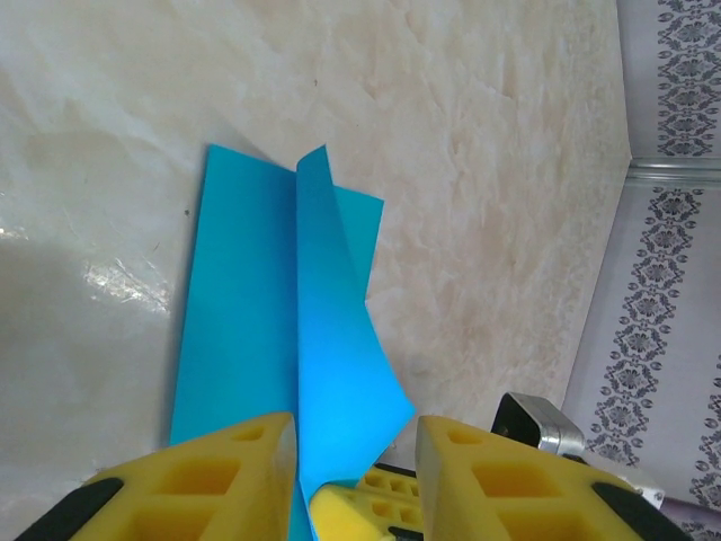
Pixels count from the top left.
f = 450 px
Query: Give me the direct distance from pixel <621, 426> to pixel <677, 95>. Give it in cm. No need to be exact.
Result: It comes to 48 centimetres.
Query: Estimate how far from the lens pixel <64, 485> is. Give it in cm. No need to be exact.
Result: Close to 13 centimetres.
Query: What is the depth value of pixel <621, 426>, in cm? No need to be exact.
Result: The depth is 67 centimetres.
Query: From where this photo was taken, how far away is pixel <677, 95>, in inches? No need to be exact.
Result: The depth is 24 inches.
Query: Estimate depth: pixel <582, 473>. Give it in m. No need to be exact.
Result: That's 0.07 metres.
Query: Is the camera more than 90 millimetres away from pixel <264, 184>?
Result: yes
